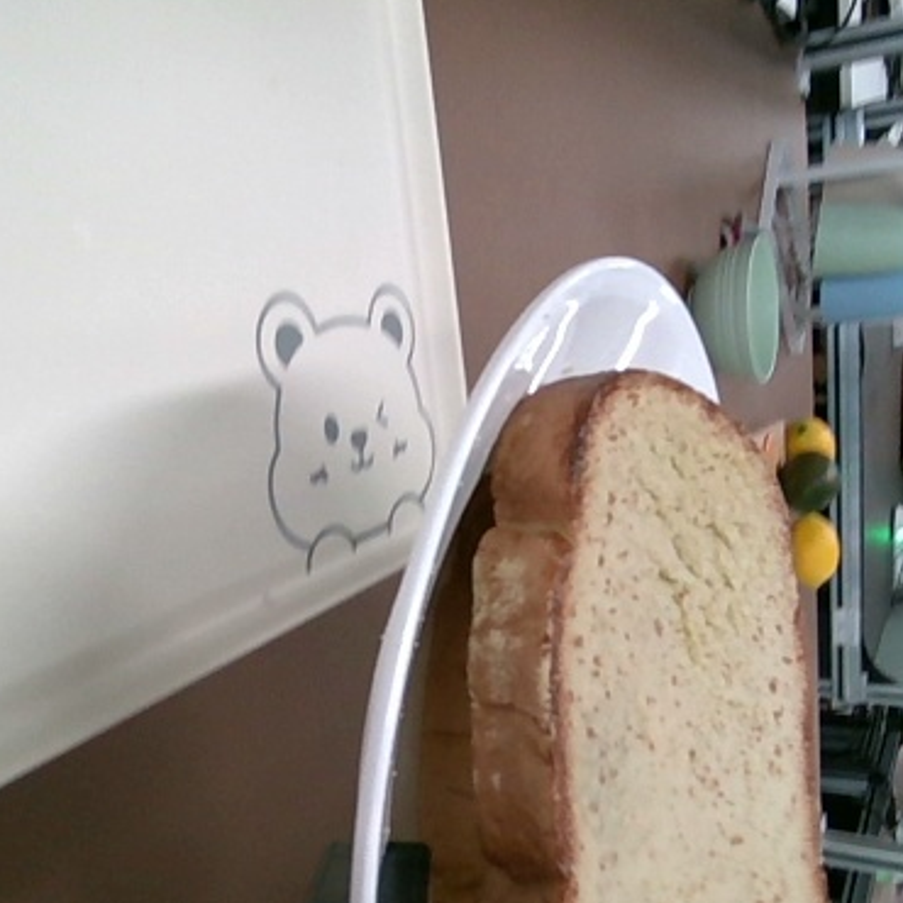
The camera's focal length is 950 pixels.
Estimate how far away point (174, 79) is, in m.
0.291
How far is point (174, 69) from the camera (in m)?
0.291
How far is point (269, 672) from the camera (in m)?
0.330
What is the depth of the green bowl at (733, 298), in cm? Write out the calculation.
Actual size ≈ 10.4 cm
Edges: (734, 245), (734, 374)
Apparent size = 374 - 245 = 129 px
Depth = focal length × actual size / apparent size = 950 × 10.4 / 129 = 76.6 cm
